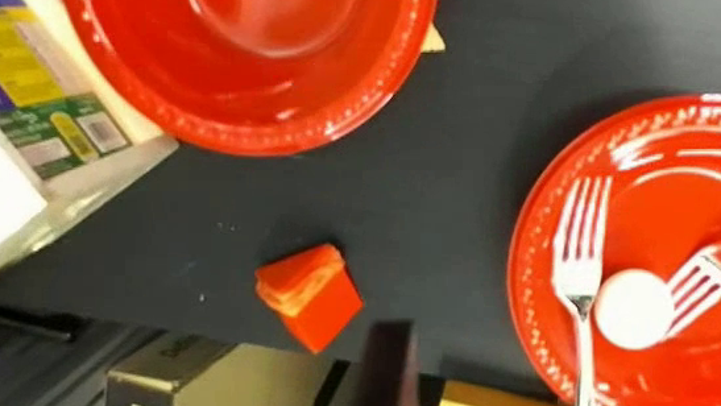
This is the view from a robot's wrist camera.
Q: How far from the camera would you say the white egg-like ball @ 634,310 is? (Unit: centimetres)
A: 47.8
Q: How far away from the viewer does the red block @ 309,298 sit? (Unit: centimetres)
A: 49.3
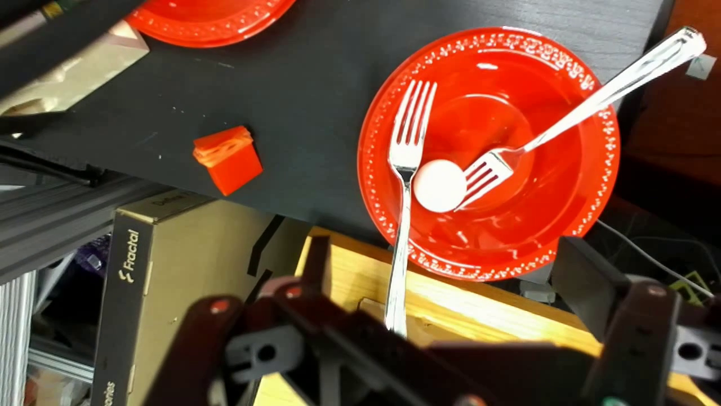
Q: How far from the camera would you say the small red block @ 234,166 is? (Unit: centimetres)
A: 31.9
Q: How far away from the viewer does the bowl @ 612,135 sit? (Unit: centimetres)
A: 27.3
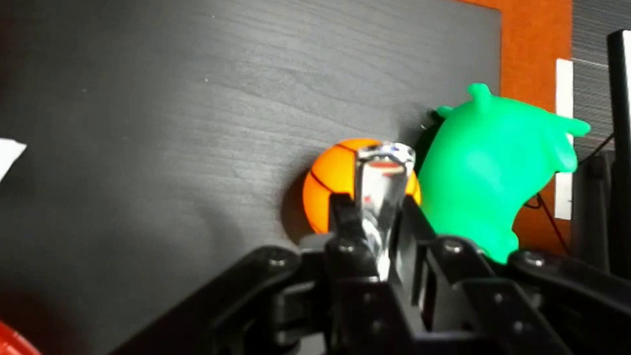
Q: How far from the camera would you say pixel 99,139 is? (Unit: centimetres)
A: 25.6
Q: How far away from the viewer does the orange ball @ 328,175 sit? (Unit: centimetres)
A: 25.3
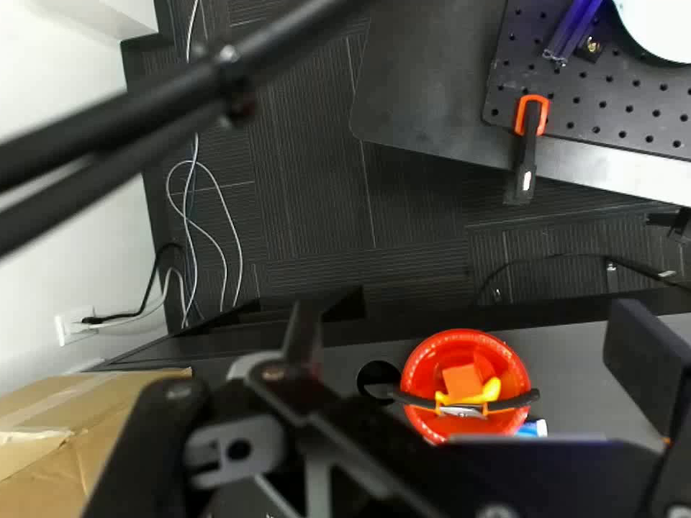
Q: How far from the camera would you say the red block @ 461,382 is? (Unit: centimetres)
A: 72.6
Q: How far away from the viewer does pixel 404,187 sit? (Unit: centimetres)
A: 154.0
